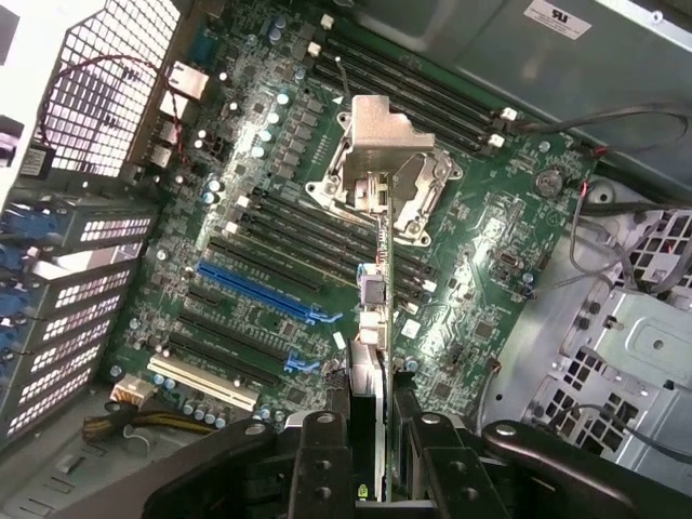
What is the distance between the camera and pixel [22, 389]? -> That's 9.2 inches.
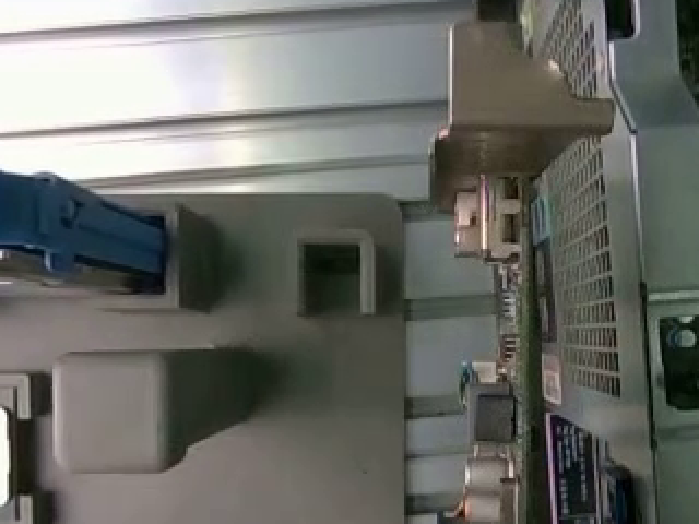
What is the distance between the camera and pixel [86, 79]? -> That's 14.5 inches.
